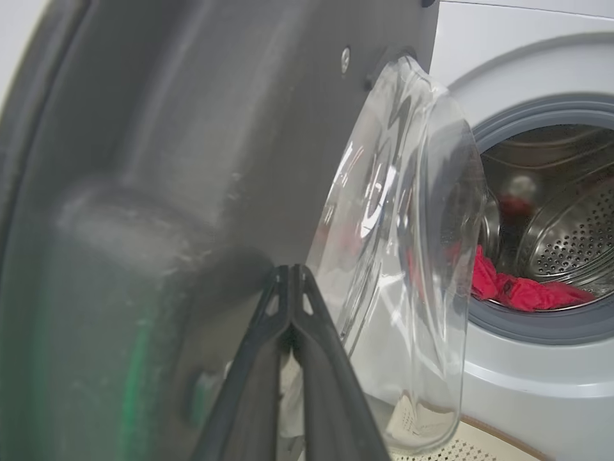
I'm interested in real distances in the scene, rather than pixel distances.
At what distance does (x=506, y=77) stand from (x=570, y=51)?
2.40 inches

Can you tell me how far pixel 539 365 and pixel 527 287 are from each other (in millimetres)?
110

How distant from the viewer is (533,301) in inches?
18.87

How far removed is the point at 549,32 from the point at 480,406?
0.514 metres

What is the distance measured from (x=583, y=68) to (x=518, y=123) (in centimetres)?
7.8

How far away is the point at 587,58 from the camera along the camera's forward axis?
1.068ft

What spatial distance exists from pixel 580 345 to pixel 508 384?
0.362 feet

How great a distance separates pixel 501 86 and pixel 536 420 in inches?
18.42

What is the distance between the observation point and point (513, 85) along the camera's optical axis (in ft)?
1.190

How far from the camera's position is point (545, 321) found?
0.450m

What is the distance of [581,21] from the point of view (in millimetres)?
308

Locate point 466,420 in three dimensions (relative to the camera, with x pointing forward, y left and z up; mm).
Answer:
(511, -255, -304)

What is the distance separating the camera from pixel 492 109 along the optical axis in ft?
1.255

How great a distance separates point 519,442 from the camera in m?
0.484

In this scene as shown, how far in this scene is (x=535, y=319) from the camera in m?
0.458

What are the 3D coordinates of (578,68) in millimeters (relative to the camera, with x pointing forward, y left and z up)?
(332, -290, 173)

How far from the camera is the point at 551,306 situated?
0.471m

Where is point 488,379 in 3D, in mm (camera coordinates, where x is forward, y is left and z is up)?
(481, -272, -224)
